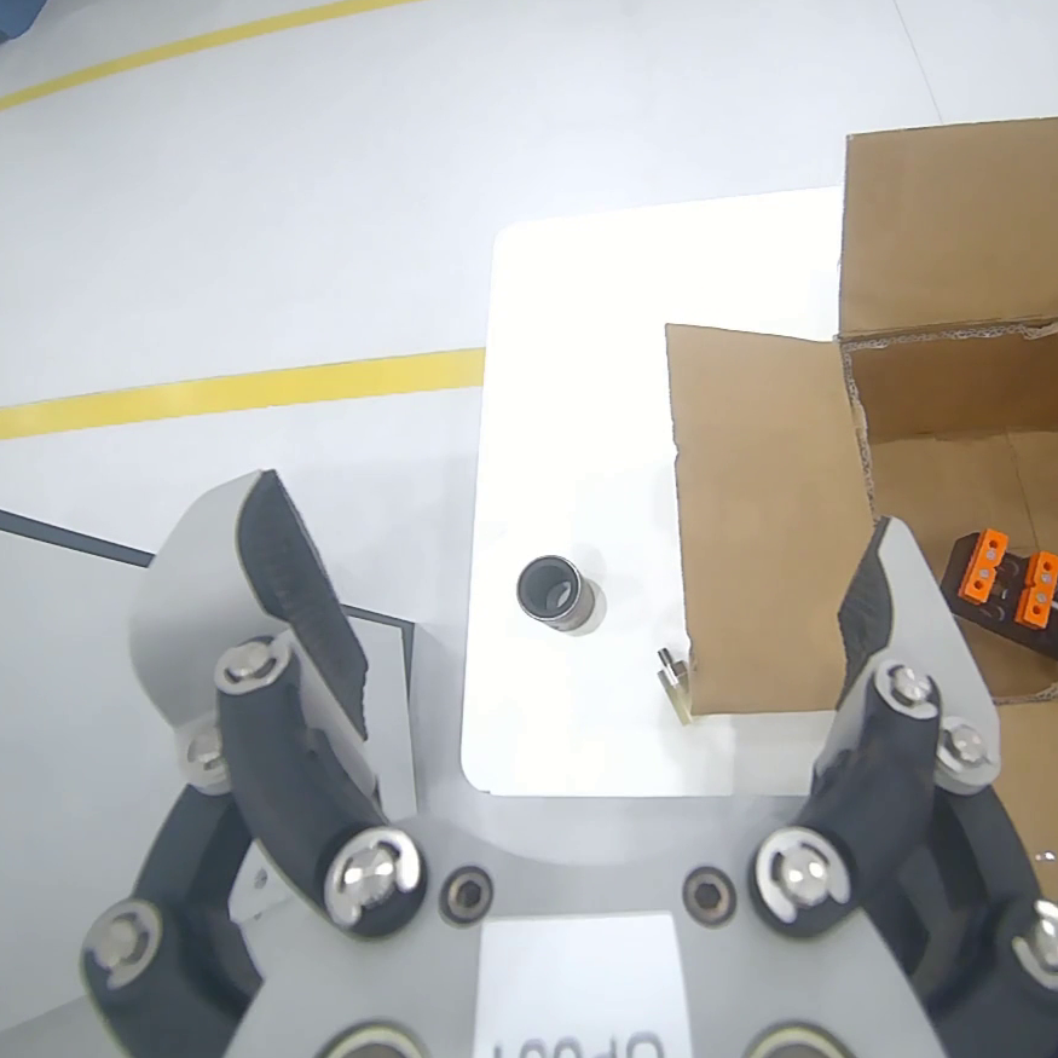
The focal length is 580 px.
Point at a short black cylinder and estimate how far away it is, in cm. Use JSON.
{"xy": [558, 591], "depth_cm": 44.8}
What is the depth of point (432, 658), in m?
1.12
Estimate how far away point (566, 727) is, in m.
0.48
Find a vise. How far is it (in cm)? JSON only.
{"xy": [1023, 597], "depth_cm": 42.0}
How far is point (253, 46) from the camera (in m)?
1.85
